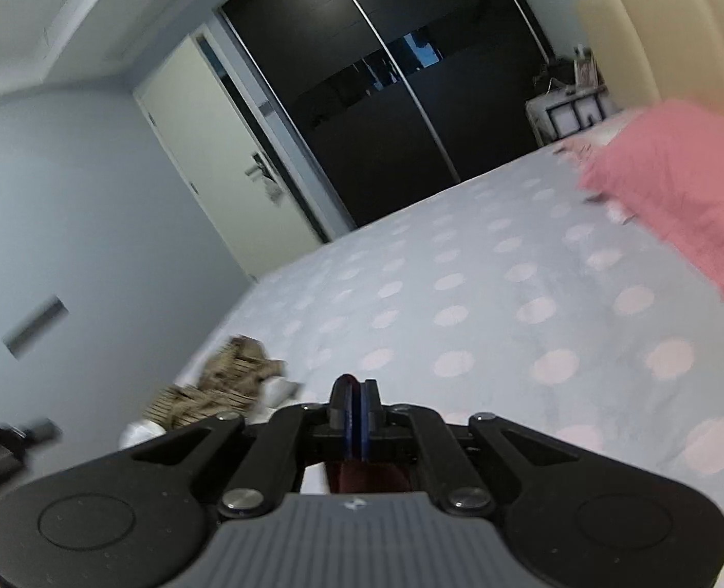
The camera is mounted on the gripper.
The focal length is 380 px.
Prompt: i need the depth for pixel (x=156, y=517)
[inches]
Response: About 1.8 inches

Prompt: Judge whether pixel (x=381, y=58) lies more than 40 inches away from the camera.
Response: Yes

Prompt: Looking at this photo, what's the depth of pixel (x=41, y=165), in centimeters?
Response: About 160.0 centimeters

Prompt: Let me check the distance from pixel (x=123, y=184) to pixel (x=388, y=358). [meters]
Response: About 2.338 meters

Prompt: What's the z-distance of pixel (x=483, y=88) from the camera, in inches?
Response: About 80.8 inches

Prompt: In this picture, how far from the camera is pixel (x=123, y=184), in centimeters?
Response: About 216.4 centimeters

